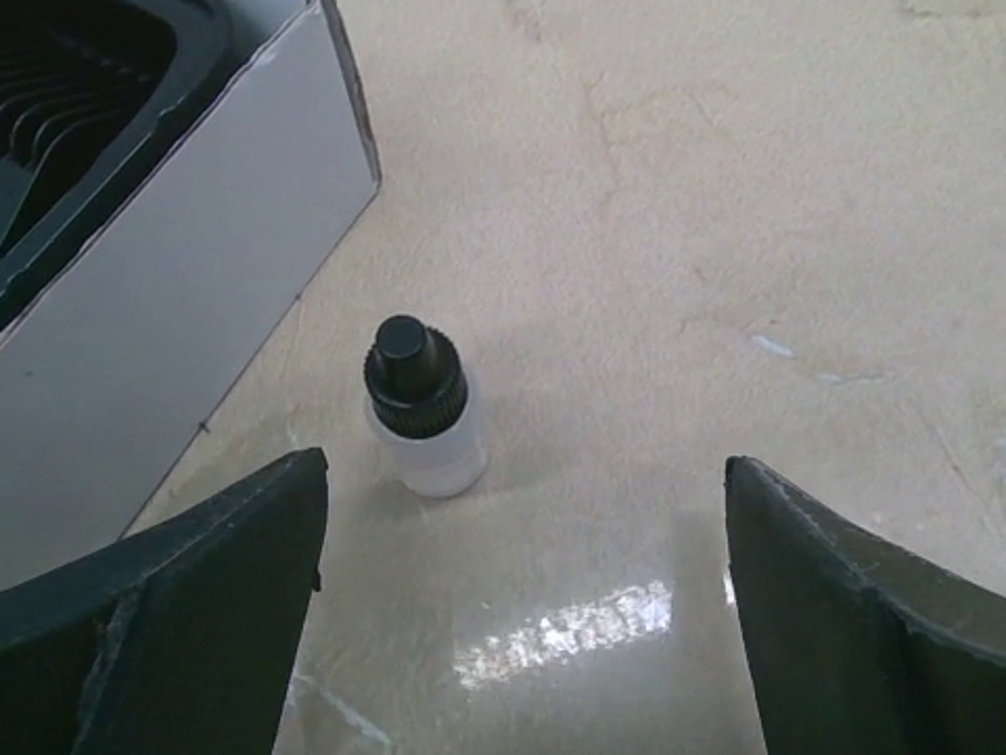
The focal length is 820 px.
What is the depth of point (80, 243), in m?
0.128
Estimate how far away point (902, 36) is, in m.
0.226
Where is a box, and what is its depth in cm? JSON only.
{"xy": [49, 444], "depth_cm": 13.1}
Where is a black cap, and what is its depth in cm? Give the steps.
Position in the image: (413, 367)
Endpoints: (368, 391), (459, 360)
Apparent size = sqrt((459 - 368)^2 + (391 - 360)^2) = 96 px
Real size ≈ 1.5 cm
Distance from the camera = focal length * real size / apparent size = 820 * 1.5 / 96 = 12.8 cm
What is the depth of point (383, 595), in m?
0.157
